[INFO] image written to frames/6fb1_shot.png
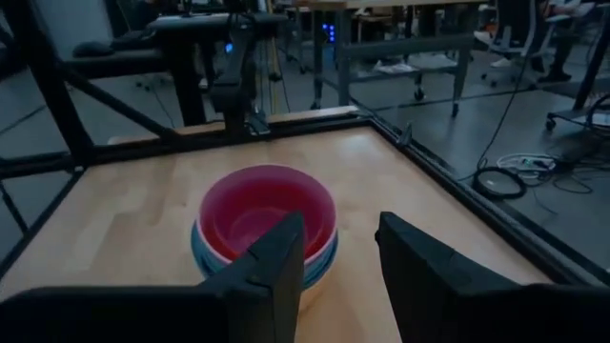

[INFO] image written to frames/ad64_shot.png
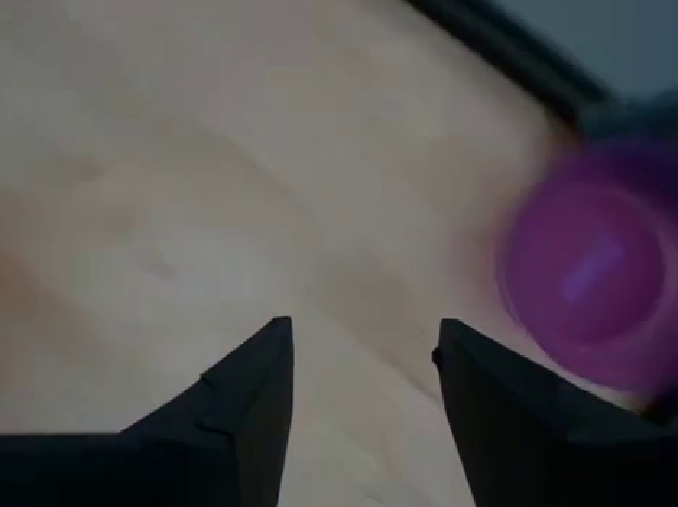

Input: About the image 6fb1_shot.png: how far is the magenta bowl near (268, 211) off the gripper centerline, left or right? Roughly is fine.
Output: 6cm left.
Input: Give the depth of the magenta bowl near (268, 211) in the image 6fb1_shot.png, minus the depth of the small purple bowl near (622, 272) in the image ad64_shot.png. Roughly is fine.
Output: 16cm.
